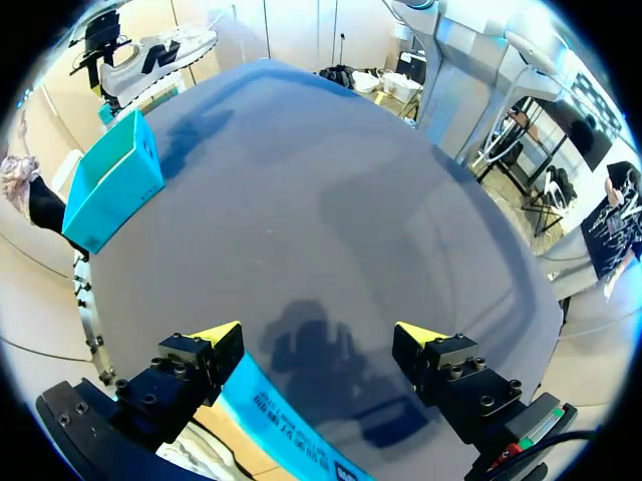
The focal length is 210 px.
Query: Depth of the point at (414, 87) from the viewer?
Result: about 165.3 cm
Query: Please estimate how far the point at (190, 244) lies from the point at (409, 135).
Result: about 58.6 cm
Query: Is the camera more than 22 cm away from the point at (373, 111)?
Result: yes
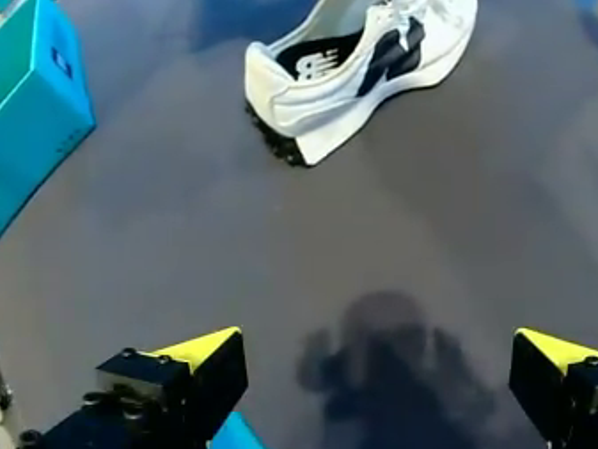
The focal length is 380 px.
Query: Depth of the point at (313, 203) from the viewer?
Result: about 34.6 cm
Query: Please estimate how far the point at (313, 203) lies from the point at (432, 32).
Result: about 20.4 cm
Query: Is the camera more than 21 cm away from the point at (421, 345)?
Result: yes
